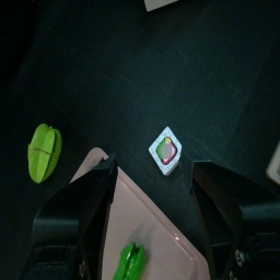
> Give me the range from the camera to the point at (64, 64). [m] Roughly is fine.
Maybe 0.35 m.
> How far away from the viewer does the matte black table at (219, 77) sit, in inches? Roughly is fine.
10 in.
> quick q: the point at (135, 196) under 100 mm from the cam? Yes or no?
no
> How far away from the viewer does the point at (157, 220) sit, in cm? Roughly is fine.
I'd estimate 24 cm.
